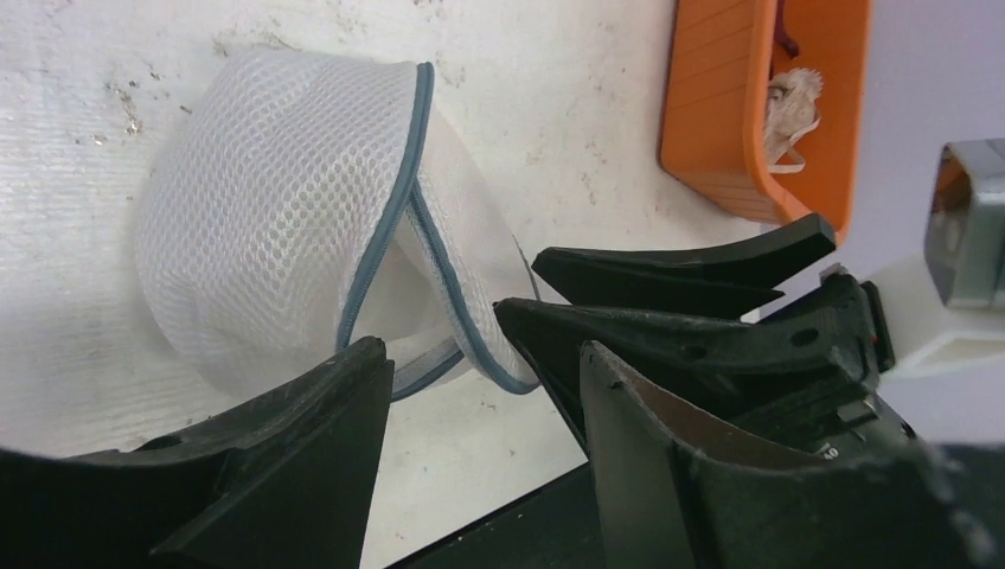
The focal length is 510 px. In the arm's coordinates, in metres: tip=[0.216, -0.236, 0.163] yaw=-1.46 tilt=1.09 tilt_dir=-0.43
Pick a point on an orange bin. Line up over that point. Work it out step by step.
Orange bin: at (723, 53)
Where the gripper would land: (280, 316)
Error right in the image ≈ 0.339 m
Error up in the image ≈ 0.211 m
Image right, in the arm's axes = (cos(yaw), sin(yaw)) = (cos(-1.46), sin(-1.46)) = (0.111, -0.994)
Image up, in the arm's axes = (-sin(yaw), cos(yaw)) = (0.994, 0.111)
Move = error right * image right + error up * image up = 0.339 * (0.111, -0.994) + 0.211 * (0.994, 0.111) = (0.247, -0.314) m
Goal = tip + move = (0.216, -0.236) + (0.247, -0.314) = (0.463, -0.550) m
Length of the move = sqrt(0.247^2 + (-0.314)^2) = 0.400 m
Lined up before the move (within 0.02 m)? 0.400 >= 0.02, so no
